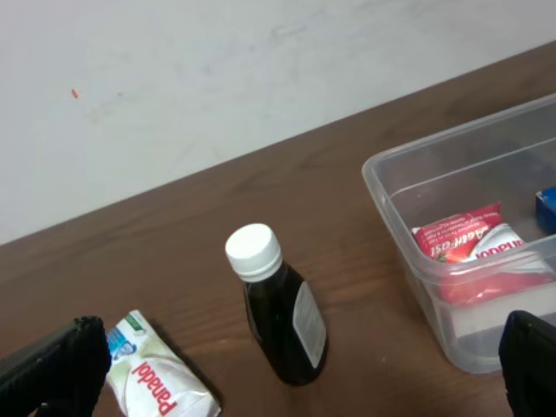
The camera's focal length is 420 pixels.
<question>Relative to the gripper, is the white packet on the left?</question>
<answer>yes</answer>
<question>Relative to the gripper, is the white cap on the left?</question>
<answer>yes</answer>
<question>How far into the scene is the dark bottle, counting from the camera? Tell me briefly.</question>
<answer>Close to 25.1 centimetres.</answer>
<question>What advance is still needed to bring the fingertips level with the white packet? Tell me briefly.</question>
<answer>Still 11.9 centimetres.</answer>
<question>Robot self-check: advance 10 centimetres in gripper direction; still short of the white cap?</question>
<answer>yes</answer>
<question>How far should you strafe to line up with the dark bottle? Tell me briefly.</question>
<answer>It comes to 0.5 centimetres to the left.</answer>
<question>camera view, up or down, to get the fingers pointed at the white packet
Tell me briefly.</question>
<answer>Should be down.</answer>
